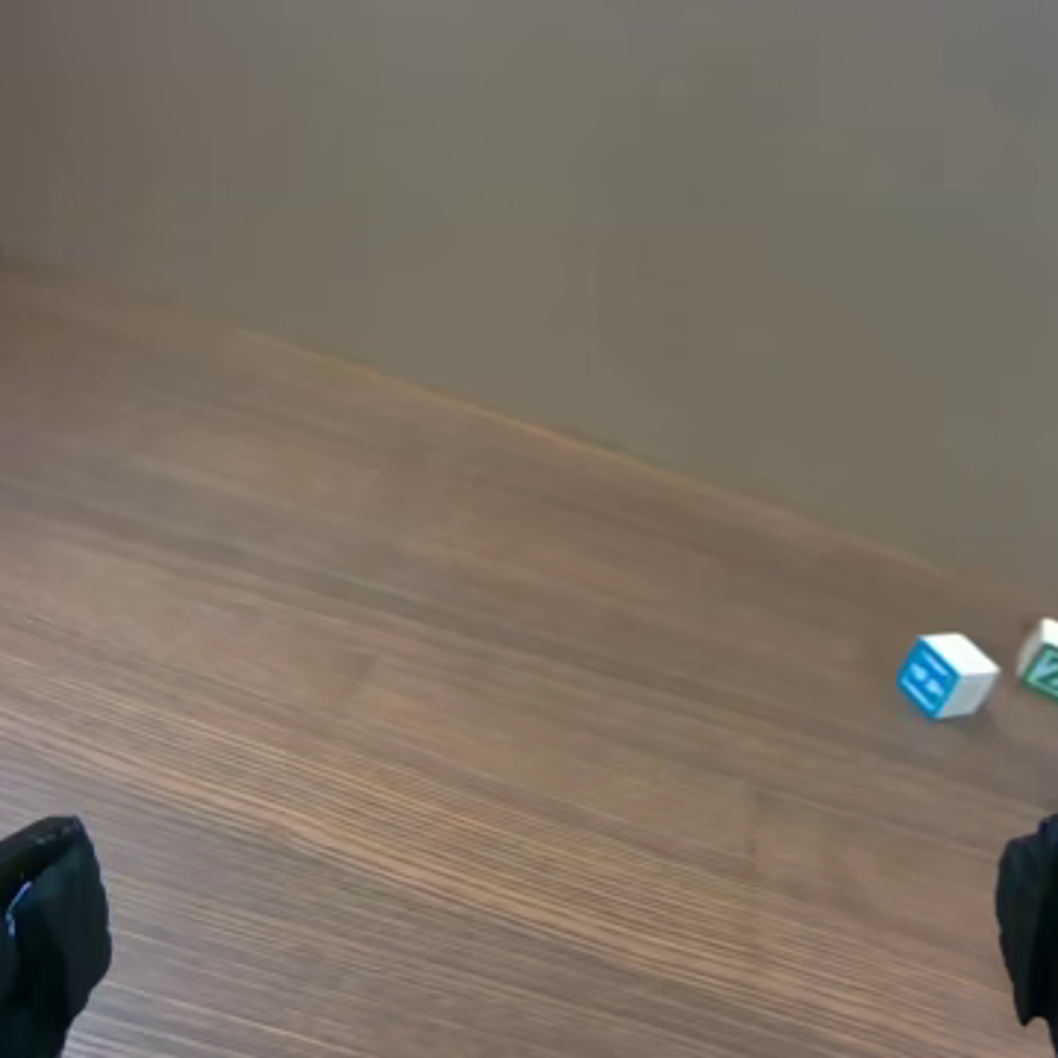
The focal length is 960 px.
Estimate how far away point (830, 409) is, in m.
0.611
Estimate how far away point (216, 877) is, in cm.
28.6
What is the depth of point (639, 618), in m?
0.476
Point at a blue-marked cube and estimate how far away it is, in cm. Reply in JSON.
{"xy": [950, 674], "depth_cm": 46.6}
